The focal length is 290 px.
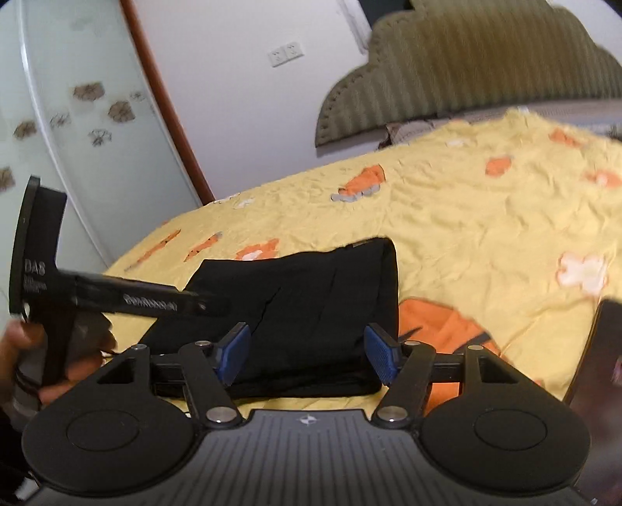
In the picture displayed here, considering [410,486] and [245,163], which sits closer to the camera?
[410,486]

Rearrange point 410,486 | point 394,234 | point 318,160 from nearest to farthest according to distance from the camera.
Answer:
1. point 410,486
2. point 394,234
3. point 318,160

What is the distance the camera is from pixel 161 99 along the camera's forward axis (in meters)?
1.378

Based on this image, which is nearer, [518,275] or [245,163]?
[518,275]

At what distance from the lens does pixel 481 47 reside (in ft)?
3.026

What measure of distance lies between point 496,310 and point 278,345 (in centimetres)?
16.6

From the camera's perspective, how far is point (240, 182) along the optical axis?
163.3cm

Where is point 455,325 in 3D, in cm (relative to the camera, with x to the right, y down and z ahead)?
(10.3, 4.6, 18.4)

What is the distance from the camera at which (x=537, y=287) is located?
7.02 inches

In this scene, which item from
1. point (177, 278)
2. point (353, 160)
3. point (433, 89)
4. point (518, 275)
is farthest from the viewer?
point (433, 89)

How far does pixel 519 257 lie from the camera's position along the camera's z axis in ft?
0.703

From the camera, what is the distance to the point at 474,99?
3.546 ft

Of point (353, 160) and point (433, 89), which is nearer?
point (353, 160)

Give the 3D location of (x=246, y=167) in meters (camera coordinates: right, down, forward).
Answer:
(-0.350, -0.532, 1.573)

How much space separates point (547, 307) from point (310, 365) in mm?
181

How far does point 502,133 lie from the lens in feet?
1.802

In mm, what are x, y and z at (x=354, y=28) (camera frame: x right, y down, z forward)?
(227, -1135, 1075)

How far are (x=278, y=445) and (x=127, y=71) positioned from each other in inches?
73.76

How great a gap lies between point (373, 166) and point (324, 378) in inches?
21.74

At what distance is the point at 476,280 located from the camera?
0.217 m

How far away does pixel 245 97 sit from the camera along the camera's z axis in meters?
1.356

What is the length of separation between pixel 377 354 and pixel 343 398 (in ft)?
0.284

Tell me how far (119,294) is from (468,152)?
0.604 m
